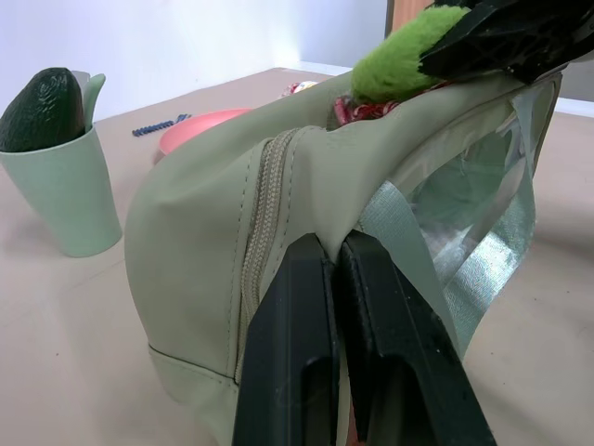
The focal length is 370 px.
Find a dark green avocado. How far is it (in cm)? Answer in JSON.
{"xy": [44, 118], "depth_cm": 25.9}
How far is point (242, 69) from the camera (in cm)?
83.2
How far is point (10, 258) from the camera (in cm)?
32.0
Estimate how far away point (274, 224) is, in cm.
11.1
